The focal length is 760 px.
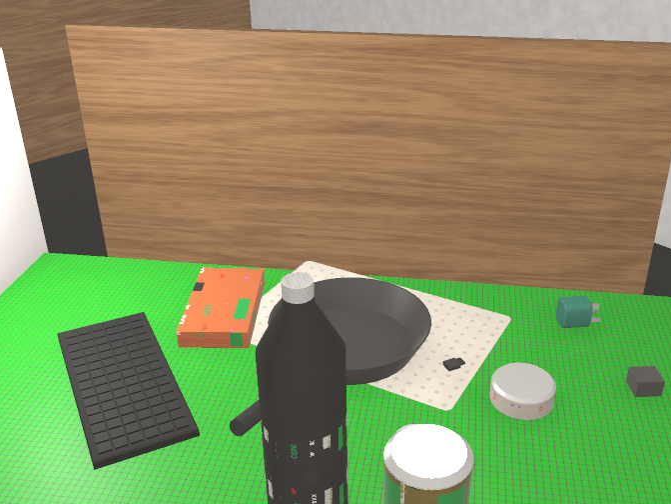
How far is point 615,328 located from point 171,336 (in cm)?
68.3

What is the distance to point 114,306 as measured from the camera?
124.6cm

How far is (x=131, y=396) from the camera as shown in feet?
3.350

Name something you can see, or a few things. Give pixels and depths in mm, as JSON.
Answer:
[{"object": "block", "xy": [645, 381], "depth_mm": 1009}, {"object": "keyboard", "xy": [124, 390], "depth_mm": 1032}, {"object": "bottle", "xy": [303, 400], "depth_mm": 716}, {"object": "box", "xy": [222, 308], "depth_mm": 1180}]

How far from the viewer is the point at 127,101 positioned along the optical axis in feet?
4.986

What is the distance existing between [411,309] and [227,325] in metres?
0.281

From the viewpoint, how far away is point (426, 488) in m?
0.427

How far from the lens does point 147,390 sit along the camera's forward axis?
1.031 meters

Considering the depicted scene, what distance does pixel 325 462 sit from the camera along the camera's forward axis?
2.497 ft

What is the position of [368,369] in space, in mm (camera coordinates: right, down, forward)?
(45, 157, 1019)

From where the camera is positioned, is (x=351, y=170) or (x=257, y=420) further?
(x=351, y=170)

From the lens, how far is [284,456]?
75.5 cm

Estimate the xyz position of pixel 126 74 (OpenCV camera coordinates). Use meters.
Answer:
(-0.405, -0.343, 1.493)

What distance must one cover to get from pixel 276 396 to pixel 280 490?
0.124 meters

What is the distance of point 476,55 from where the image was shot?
135.9cm

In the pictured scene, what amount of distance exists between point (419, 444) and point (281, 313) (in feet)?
0.930

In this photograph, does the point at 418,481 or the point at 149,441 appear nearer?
the point at 418,481
